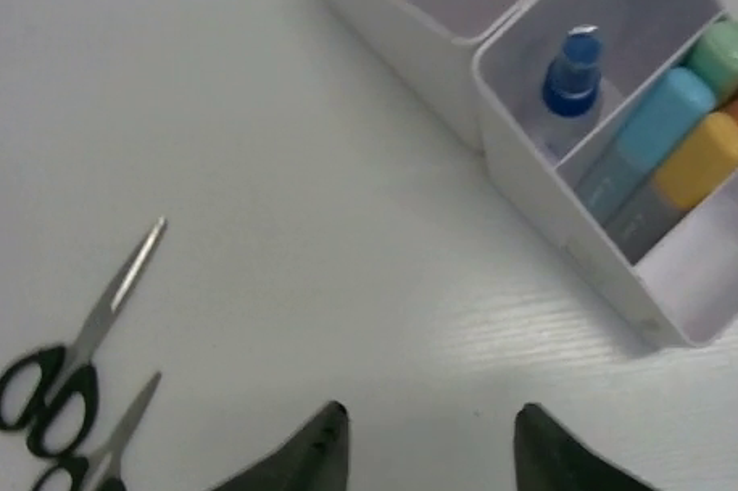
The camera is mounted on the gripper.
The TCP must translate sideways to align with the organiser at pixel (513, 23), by 0.03 m to the right.
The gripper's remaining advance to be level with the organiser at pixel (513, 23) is 0.15 m.
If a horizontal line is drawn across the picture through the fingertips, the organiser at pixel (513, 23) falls above it.
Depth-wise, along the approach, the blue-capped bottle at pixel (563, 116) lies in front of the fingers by 0.16 m.
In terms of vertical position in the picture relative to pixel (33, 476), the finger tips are further up.
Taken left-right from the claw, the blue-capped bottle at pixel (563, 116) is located 0.05 m to the right.
